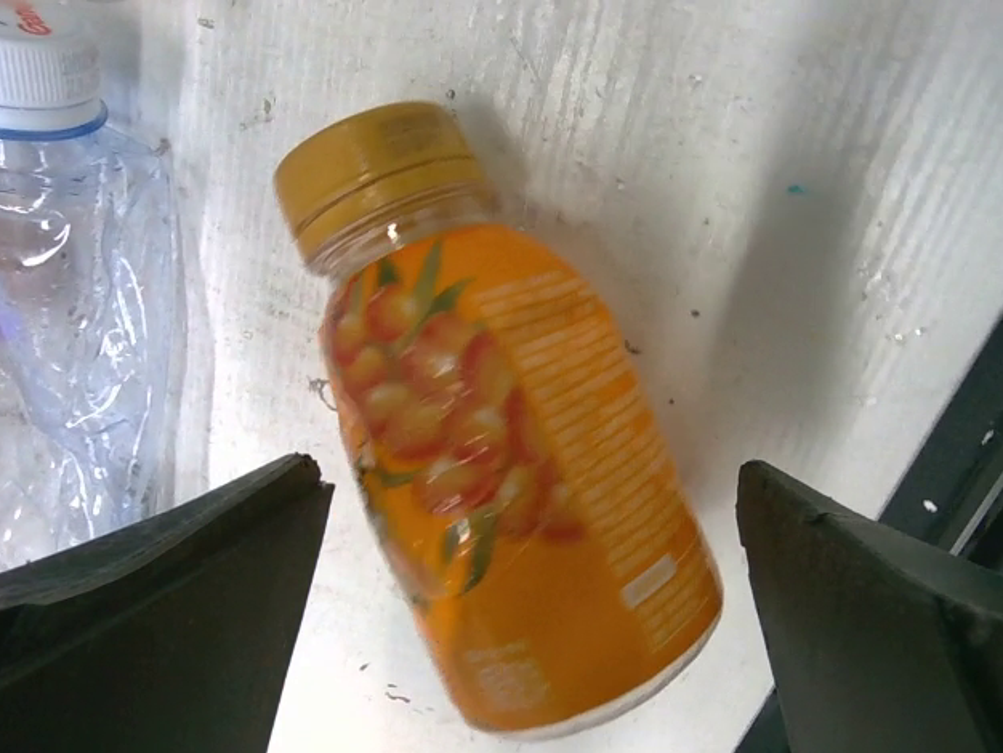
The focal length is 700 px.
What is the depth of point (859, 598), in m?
0.089
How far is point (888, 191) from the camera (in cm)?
14.4
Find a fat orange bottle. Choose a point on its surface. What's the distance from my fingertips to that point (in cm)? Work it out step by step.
Where the fingertips would meet: pixel (526, 472), depth ≈ 14.9 cm
Fat orange bottle: pixel (542, 543), depth ≈ 11.7 cm
Forward = object depth − fingertip depth = 11.7 − 14.9 = -3.2 cm
Right of the fingertips ≈ 0.4 cm
Down from the fingertips ≈ 0.8 cm
Total distance = √(forward² + right² + down²) = √((-3.2)² + 0.4² + 0.8²) = 3.3 cm
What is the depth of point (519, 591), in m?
0.118
